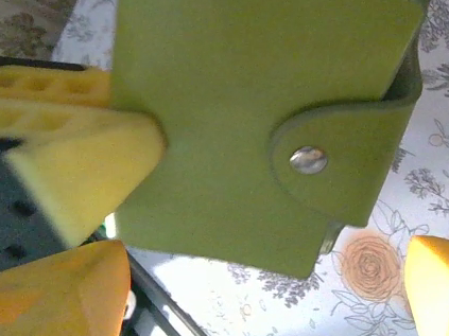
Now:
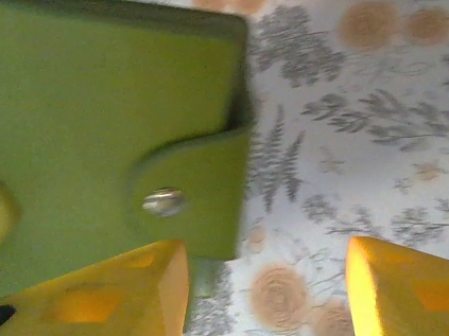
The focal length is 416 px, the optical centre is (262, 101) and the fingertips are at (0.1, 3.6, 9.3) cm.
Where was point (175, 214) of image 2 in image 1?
[316, 173]
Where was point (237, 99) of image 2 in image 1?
[404, 67]
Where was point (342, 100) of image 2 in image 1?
out of view
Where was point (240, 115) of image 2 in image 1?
[406, 84]
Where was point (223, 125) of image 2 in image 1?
[385, 93]
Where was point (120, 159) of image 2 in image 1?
[272, 111]
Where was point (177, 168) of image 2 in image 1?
[329, 129]
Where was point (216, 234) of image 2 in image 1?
[351, 198]
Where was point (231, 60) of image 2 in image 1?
[411, 25]
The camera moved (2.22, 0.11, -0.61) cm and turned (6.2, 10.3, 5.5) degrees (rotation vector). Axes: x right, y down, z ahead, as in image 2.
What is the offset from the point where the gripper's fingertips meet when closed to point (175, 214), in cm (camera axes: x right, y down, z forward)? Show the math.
Same point in image 1: (316, 173)
Lens distortion: small
Corrected for the turn = (316, 173) rotated by (-6.2, -10.3, -5.5) degrees = (250, 218)
Disparity in x = 250 − 175 = 75 px
Pixels from centre = 250 − 262 = -12 px
Depth = (focal length × move right − pixels from centre × move ahead) / disparity = (416 × 2.22 − (-12) × (-0.61)) / 75 = (923.52 − 7.32) / 75 = 916.2 / 75 = 12.2 cm
Right of the camera = (x − centre x) × depth / focal length = (175 − 262) × 12.2 / 416 = -2.6 cm
Down from the camera = (y − centre y) × depth / focal length = (214 − 101) × 12.2 / 416 = 3.3 cm
Offset = (right, down, depth) − fingertips = (-2.6, 3.3, 12.2) − (0.1, 3.6, 9.3) = (-2.7, -0.3, 2.9) cm
Is that point where the fingertips would close? no
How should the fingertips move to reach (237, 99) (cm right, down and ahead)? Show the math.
Same point in image 1: (404, 67)
Lens distortion: small
Corrected for the turn = (404, 67) rotated by (-6.2, -10.3, -5.5) degrees = (323, 103)
Disparity in x = 323 − 237 = 86 px
Pixels from centre = 323 − 262 = 61 px
Depth = (focal length × move right − pixels from centre × move ahead) / disparity = (416 × 2.22 − 61 × (-0.61)) / 86 = (923.52 − (-37.21)) / 86 = 960.73 / 86 = 11.2 cm
Right of the camera = (x − centre x) × depth / focal length = (237 − 262) × 11.2 / 416 = -0.7 cm
Down from the camera = (y − centre y) × depth / focal length = (99 − 101) × 11.2 / 416 = -0.1 cm
Offset = (right, down, depth) − fingertips = (-0.7, -0.1, 11.2) − (0.1, 3.6, 9.3) = (-0.8, -3.7, 1.9) cm
Is that point where the fingertips would close? no
